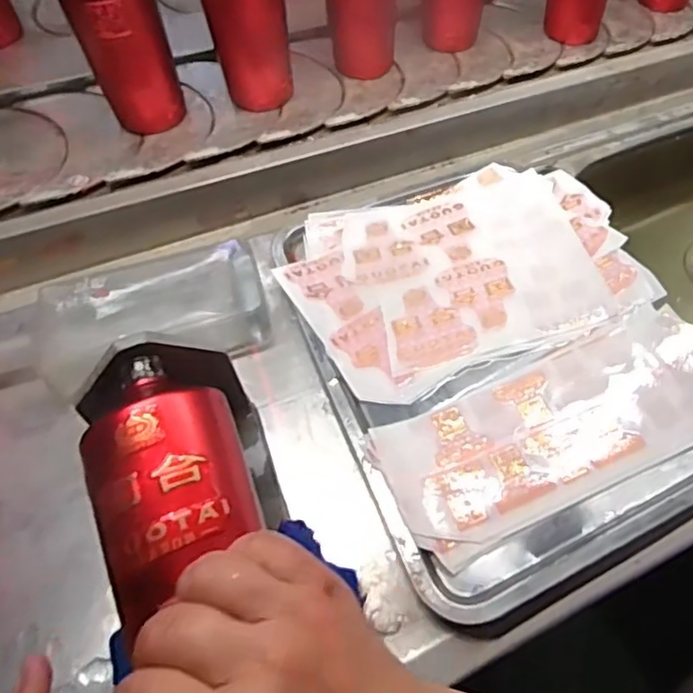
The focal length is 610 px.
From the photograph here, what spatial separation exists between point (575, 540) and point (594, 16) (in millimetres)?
625

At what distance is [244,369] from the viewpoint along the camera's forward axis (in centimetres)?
52.7

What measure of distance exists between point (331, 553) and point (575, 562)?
0.535 ft

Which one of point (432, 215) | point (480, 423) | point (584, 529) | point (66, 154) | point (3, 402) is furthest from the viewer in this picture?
point (66, 154)

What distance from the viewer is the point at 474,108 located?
666 millimetres

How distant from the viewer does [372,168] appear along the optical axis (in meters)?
0.67

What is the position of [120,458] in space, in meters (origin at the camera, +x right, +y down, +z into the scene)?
(-0.113, 0.054, 0.350)

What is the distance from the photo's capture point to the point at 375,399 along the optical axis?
0.50m

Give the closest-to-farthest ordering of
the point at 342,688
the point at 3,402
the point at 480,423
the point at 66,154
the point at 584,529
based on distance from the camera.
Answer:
the point at 342,688 < the point at 584,529 < the point at 480,423 < the point at 3,402 < the point at 66,154

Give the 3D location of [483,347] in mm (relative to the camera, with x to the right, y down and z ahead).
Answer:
(120, -2, 515)

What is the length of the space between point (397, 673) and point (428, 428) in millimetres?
240

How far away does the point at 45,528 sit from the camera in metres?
0.47

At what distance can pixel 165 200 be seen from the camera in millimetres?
609

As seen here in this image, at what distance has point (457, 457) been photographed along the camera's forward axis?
0.47 metres

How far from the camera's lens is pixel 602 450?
1.495ft

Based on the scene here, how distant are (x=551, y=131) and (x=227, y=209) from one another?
1.336 ft

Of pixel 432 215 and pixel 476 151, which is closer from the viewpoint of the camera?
pixel 432 215

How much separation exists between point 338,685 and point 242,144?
53.2 centimetres

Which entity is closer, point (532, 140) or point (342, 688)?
point (342, 688)

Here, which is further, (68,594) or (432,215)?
(432,215)

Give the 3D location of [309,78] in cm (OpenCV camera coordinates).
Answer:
(-4.1, -32.6, 71.1)

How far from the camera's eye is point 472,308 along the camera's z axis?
53.7 cm

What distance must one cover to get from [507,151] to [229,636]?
0.59 meters
